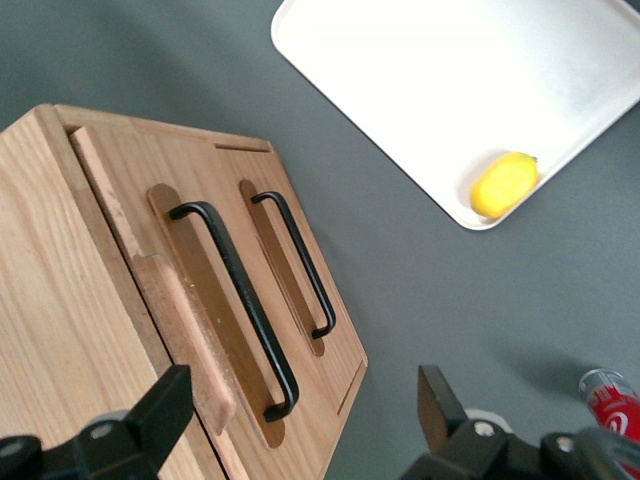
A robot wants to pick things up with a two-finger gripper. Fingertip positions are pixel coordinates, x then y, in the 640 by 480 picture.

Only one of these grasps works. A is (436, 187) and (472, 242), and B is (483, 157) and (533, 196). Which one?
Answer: B

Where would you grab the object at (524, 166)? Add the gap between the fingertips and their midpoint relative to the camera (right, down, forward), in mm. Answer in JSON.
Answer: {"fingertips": [[479, 161], [523, 205]], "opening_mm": 71, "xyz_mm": [203, -66, 441]}

